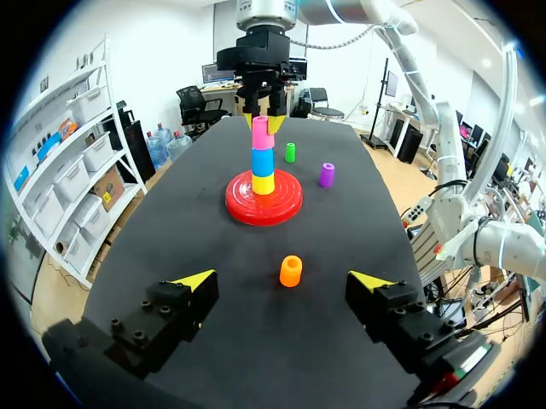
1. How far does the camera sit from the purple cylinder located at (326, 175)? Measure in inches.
around 16.6 in
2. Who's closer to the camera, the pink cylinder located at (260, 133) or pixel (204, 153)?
the pink cylinder located at (260, 133)
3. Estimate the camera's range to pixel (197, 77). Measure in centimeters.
around 206.1 cm
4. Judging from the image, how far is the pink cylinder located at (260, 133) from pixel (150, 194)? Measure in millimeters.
around 360 mm
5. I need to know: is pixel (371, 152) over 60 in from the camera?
yes
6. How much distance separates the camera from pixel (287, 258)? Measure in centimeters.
around 24.0 cm
